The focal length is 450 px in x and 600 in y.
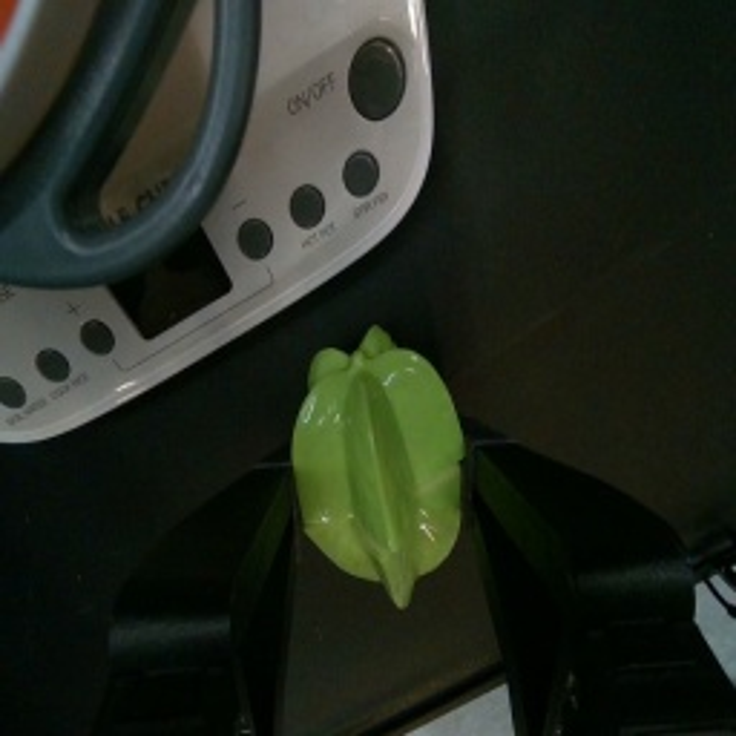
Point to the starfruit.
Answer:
(383, 481)

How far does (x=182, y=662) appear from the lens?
6.9 cm

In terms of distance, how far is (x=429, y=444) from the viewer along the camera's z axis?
0.115 m

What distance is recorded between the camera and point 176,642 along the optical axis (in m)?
0.069

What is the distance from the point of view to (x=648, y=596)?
0.073 m

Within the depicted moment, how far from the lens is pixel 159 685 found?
0.068 meters

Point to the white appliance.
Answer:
(173,145)

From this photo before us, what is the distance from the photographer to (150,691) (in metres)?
0.068

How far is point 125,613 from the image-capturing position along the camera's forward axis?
0.069 metres
